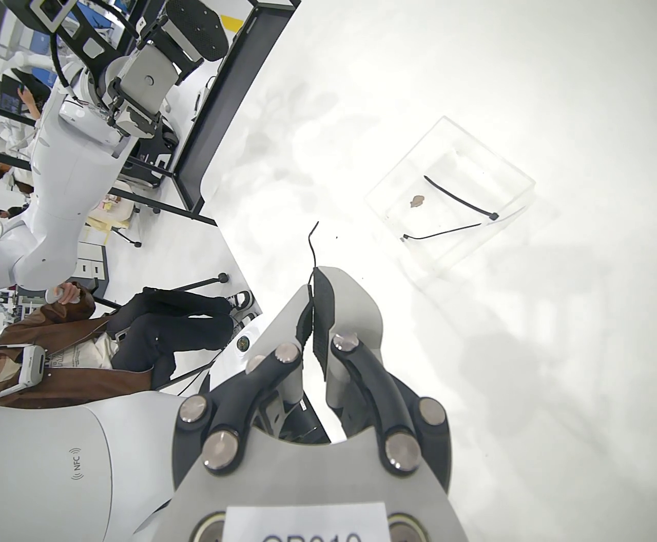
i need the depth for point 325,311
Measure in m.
0.10m

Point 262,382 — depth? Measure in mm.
74mm

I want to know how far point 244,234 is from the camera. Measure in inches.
16in

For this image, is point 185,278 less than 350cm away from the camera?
yes

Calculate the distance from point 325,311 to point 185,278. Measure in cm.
173cm

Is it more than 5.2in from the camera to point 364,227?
yes

